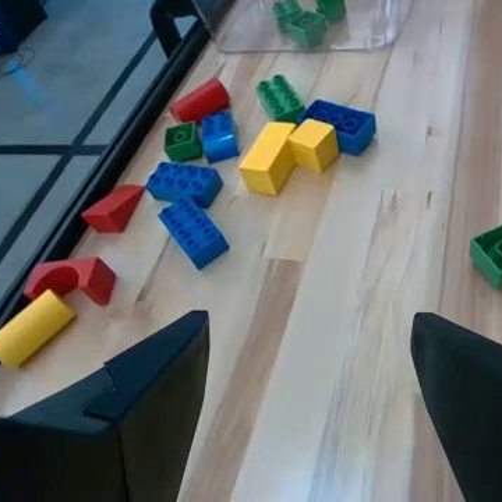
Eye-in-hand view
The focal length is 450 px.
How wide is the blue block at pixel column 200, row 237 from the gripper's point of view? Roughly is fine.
3 centimeters

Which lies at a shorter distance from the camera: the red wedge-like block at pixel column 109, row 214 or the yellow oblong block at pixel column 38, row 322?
the yellow oblong block

